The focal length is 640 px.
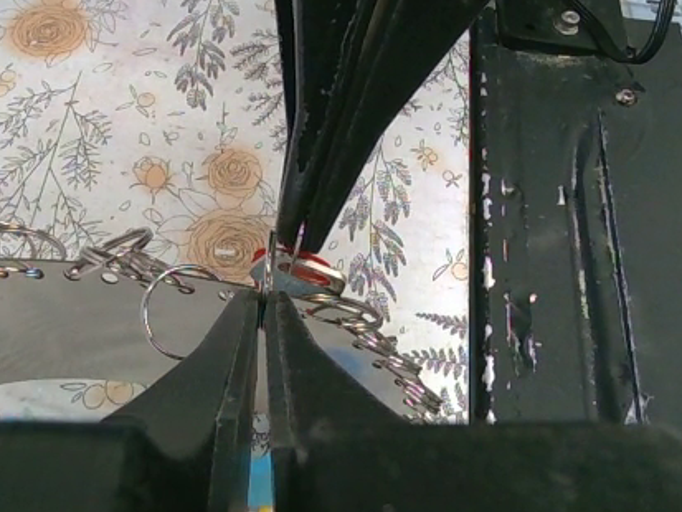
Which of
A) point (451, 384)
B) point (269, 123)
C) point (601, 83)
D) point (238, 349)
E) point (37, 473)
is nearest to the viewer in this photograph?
point (37, 473)

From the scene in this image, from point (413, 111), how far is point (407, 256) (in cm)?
8.6

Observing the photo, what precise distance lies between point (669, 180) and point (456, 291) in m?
0.129

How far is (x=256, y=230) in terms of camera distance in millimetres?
292

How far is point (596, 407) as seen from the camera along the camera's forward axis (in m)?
0.273

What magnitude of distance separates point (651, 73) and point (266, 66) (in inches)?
8.31

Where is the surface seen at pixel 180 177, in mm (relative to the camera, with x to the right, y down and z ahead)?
(-77, -38, 300)

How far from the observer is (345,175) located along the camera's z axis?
145 mm

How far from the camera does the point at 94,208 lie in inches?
11.26

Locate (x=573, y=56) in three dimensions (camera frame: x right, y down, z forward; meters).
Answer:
(0.129, -0.111, 0.365)

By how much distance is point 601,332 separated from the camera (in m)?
0.288

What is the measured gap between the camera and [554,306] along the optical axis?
292mm

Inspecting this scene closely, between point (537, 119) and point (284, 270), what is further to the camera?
point (537, 119)

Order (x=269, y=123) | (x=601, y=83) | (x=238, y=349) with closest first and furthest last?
1. (x=238, y=349)
2. (x=269, y=123)
3. (x=601, y=83)

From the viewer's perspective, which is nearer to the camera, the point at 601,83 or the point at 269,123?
the point at 269,123

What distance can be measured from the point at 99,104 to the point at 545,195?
22.7cm

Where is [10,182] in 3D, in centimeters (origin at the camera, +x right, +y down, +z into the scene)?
(-15.6, -3.5, 28.7)

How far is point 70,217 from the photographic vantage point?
11.13 inches

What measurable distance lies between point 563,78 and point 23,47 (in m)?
0.294

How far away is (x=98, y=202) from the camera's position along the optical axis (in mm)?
288

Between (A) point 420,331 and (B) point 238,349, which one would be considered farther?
(A) point 420,331

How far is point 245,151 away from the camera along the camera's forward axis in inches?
12.28
